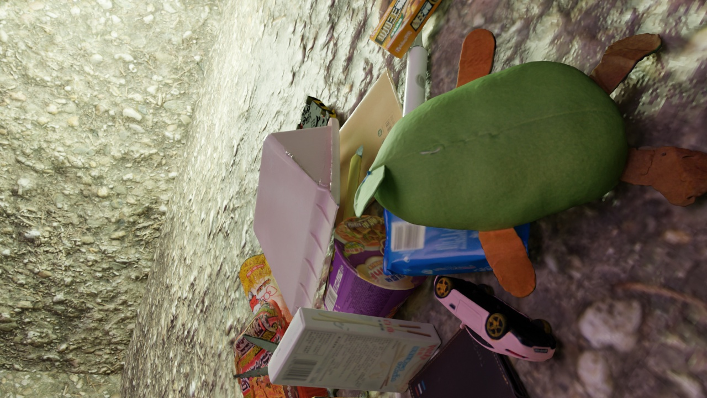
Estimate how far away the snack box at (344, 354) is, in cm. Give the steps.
Endpoints: (278, 343), (429, 360)
True span ≈ 15.2 cm
Span in the image = √((429 − 278)² + (360 − 343)²) = 152 px
Focal length ≈ 510 px
Distance from the camera = focal length × true span ÷ span in the image = 510 × 15.2 ÷ 152 = 51.0 cm
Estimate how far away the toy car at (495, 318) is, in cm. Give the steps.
Endpoints: (433, 290), (553, 354)
True span ≈ 11.5 cm
Span in the image = √((553 − 433)² + (354 − 290)²) = 136 px
Distance from the camera = focal length × true span ÷ span in the image = 510 × 11.5 ÷ 136 = 43.1 cm
